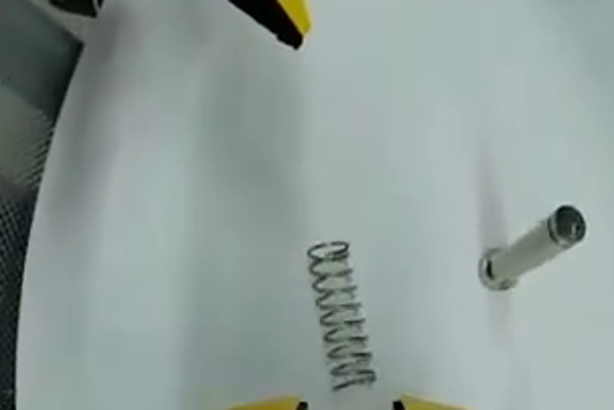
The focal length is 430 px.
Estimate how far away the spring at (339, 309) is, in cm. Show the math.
Real size ~ 5.4 cm
Edge pixels: (326, 241), (354, 385)
Size in the image = sqrt((354 - 326)**2 + (385 - 241)**2) = 147 px
Depth = focal length * real size / size in the image = 430 * 5.4 / 147 = 15.8 cm
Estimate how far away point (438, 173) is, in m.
0.17
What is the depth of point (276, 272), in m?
0.16
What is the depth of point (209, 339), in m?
0.15
